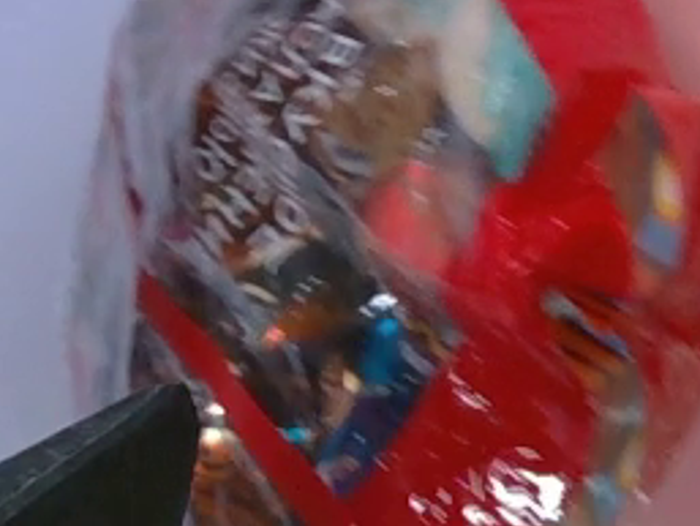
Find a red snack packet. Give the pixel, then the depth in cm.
(404, 287), 16 centimetres
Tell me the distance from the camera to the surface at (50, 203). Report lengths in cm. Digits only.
43
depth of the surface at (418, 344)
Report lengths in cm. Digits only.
16
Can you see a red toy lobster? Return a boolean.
False
